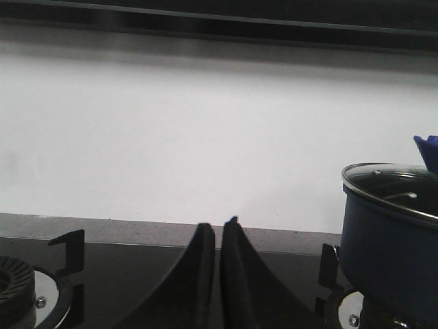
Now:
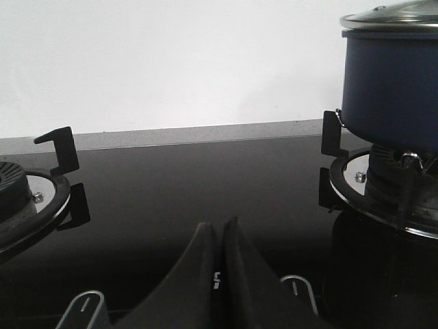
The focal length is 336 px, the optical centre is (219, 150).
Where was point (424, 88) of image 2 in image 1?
[415, 264]
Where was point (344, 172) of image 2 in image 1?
[339, 311]
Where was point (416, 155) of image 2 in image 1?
[405, 325]
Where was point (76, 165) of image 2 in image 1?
[81, 266]
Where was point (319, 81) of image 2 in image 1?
[320, 197]
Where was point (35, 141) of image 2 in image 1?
[49, 243]
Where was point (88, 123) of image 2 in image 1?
[96, 209]
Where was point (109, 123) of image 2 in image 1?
[115, 211]
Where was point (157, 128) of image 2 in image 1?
[161, 221]
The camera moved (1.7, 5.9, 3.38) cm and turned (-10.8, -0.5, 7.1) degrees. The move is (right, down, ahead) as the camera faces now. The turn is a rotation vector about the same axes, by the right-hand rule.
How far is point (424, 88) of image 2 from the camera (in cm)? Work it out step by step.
In image 1: (415, 264)
Lens distortion: small
Without the rotation = (415, 264) rotated by (10.8, 0.5, -7.1) degrees = (420, 173)
Disparity in y = 173 - 88 = 85 px
Pixels from centre = 173 - 150 = 23 px
Depth = (focal length * move down - pixels from centre * move ahead) / disparity = (336 * 5.9 - 23 * 3.38) / 85 = (1982.4 - 77.74) / 85 = 1904.66 / 85 = 22.4 cm
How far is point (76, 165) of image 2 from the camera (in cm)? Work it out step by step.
In image 1: (81, 266)
Lens distortion: small
Without the rotation = (81, 266) rotated by (10.8, 0.5, -7.1) degrees = (102, 213)
Disparity in y = 213 - 165 = 48 px
Pixels from centre = 213 - 150 = 63 px
Depth = (focal length * move down - pixels from centre * move ahead) / disparity = (336 * 5.9 - 63 * 3.38) / 48 = (1982.4 - 212.94) / 48 = 1769.46 / 48 = 36.9 cm
